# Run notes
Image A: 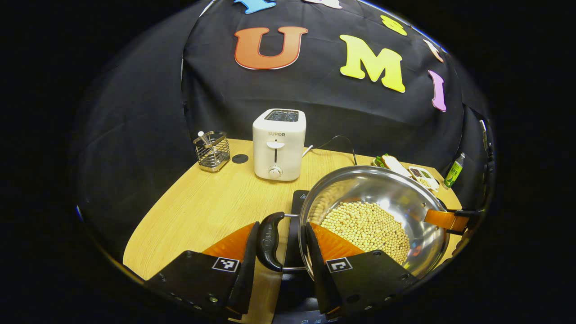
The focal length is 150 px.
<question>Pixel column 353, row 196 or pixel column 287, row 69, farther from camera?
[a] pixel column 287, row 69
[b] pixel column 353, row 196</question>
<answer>a</answer>
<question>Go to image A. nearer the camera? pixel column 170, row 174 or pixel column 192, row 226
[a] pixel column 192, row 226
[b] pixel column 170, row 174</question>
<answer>a</answer>
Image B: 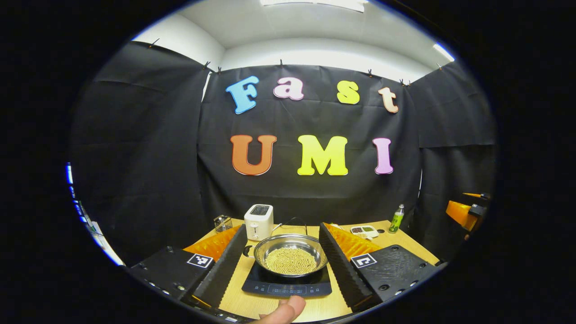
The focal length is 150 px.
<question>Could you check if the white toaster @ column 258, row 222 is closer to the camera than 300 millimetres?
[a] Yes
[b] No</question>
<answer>b</answer>
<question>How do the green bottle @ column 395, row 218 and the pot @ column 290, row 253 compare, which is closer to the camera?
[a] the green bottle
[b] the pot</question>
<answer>b</answer>
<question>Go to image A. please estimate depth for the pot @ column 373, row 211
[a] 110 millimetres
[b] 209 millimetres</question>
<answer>b</answer>
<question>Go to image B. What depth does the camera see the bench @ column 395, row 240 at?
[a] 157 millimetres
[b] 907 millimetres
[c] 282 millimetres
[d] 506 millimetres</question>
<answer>d</answer>
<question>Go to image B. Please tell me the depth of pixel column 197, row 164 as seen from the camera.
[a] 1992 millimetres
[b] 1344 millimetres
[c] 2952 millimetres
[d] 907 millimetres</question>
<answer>d</answer>
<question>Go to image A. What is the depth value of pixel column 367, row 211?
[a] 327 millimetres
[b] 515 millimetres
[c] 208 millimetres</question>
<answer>c</answer>
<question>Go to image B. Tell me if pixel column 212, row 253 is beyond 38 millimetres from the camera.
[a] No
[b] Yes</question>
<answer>b</answer>
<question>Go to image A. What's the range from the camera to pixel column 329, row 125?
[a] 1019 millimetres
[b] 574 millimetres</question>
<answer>b</answer>
